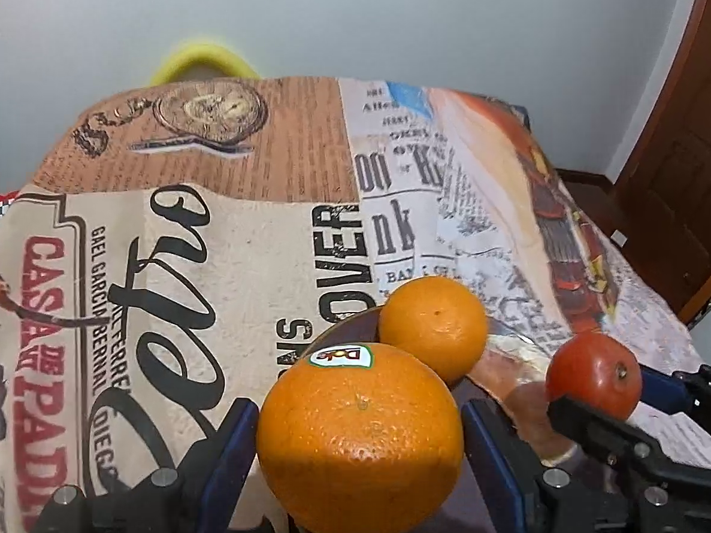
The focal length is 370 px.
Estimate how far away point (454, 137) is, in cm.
37.5
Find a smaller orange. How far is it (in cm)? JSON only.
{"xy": [432, 318], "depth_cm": 19.3}
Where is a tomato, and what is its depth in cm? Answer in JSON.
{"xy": [592, 370], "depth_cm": 13.4}
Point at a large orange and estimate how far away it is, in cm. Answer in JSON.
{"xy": [359, 426], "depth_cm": 9.1}
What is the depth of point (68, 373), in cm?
17.9
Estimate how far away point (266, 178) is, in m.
0.311
